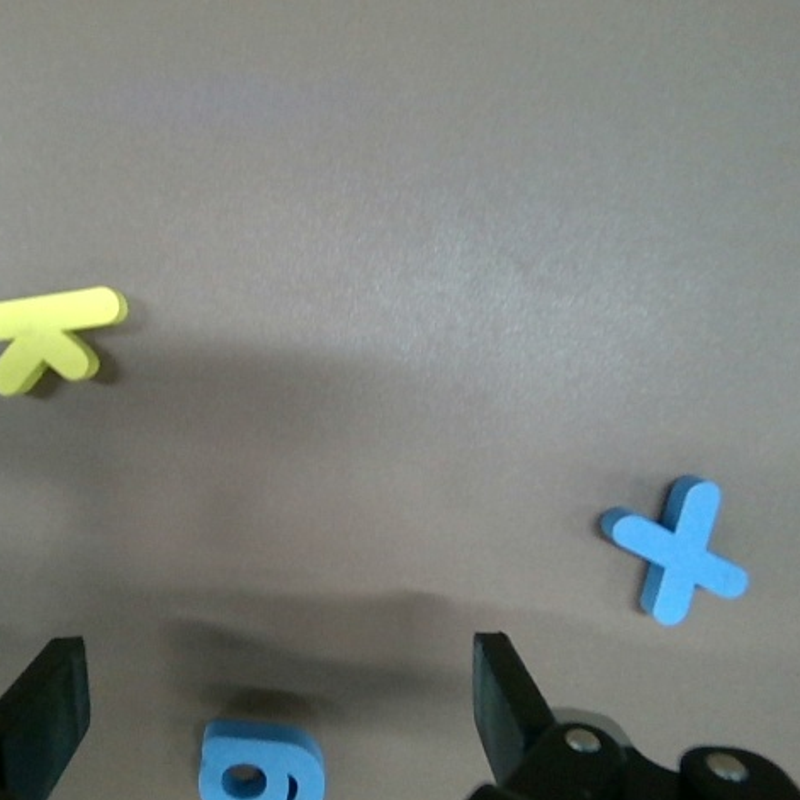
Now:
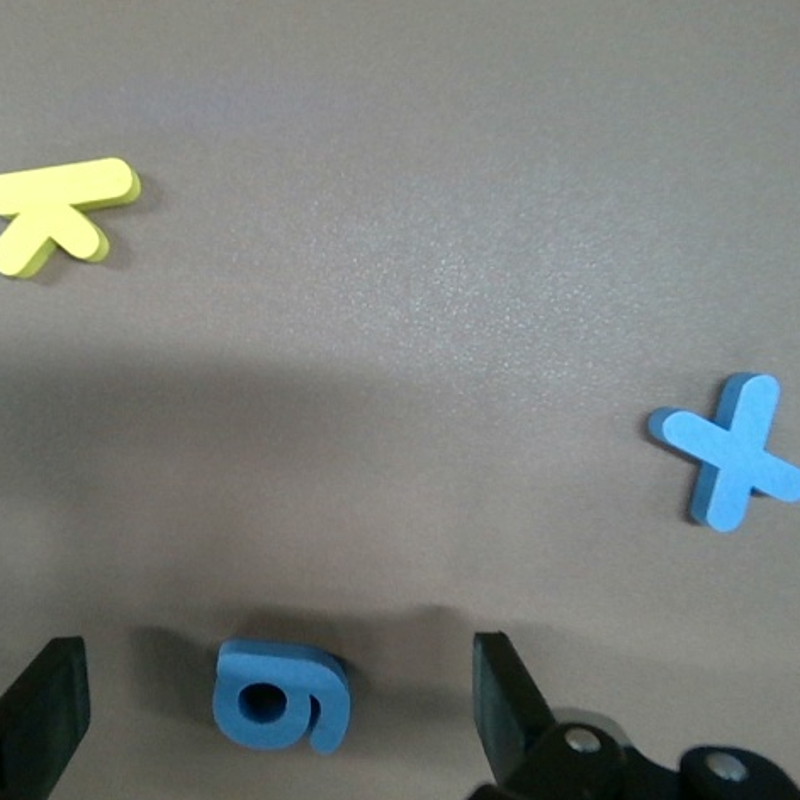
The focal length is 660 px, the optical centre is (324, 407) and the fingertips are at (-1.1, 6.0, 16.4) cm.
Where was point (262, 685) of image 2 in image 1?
[243, 765]
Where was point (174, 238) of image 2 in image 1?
[159, 353]
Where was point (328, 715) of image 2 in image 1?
[305, 793]
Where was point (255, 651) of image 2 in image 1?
[238, 734]
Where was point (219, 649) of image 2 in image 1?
[204, 731]
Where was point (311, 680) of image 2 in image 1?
[290, 761]
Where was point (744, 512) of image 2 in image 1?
[688, 605]
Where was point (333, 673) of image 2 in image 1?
[310, 754]
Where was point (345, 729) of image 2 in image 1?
out of view
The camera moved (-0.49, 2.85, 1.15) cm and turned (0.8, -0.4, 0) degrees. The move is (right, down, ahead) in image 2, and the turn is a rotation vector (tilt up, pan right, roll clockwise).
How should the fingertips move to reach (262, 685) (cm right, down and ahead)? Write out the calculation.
In image 1: (243, 765)
Lens distortion: small
With the camera's turn undone = (243, 765) rotated by (-0.8, 0.4, 0) degrees = (247, 777)
Disparity in y = 777 - 685 = 92 px
Pixels from centre = 777 - 407 = 370 px
Depth = (focal length · move down - pixels from centre · move ahead) / disparity = (660 · 2.85 - 370 · 1.15) / 92 = (1881 - 425.5) / 92 = 1455.5 / 92 = 15.8 cm
Right of the camera = (x - centre x) · depth / focal length = (262 - 324) · 15.8 / 660 = -1.5 cm
Down from the camera = (y - centre y) · depth / focal length = (685 - 407) · 15.8 / 660 = 6.7 cm
From the fingertips = (right, down, depth) - fingertips = (-1.5, 6.7, 15.8) - (-1.1, 6.0, 16.4) = (-0.4, 0.7, -0.6) cm
Would closing now pinch that exact spot? yes
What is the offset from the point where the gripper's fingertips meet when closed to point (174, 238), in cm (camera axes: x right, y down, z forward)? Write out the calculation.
In image 1: (159, 353)
Lens distortion: small
With the camera's turn undone = (159, 353) rotated by (-0.8, 0.4, 0) degrees = (164, 362)
Disparity in y = 362 - 238 = 124 px
Pixels from centre = 362 - 407 = -45 px
Depth = (focal length · move down - pixels from centre · move ahead) / disparity = (660 · 2.85 - (-45) · 1.15) / 124 = (1881 - (-51.75)) / 124 = 1932.75 / 124 = 15.6 cm
Right of the camera = (x - centre x) · depth / focal length = (174 - 324) · 15.6 / 660 = -3.5 cm
Down from the camera = (y - centre y) · depth / focal length = (238 - 407) · 15.6 / 660 = -4.0 cm
From the fingertips = (right, down, depth) - fingertips = (-3.5, -4.0, 15.6) - (-1.1, 6.0, 16.4) = (-2.4, -10.0, -0.8) cm
Would closing now pinch that exact spot? no
